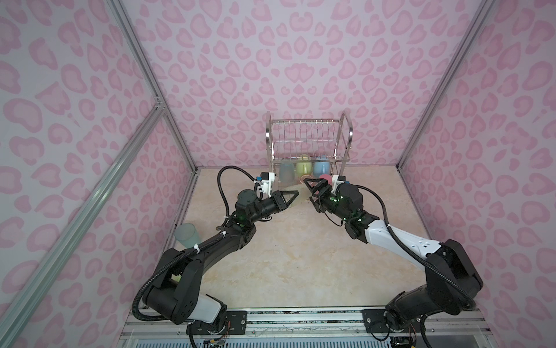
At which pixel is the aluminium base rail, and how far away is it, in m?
(264, 322), 0.759 m
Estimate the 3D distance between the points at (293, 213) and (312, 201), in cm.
23.4
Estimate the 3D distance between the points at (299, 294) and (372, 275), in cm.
29.7
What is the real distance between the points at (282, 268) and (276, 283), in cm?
6.4
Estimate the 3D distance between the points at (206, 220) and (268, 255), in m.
0.344
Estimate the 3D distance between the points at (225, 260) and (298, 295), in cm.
32.2
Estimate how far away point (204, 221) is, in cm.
101.2
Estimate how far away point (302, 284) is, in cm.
83.5
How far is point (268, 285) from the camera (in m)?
0.833
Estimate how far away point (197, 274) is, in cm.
43.9
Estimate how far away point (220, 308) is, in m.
0.647
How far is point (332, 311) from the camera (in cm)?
77.9
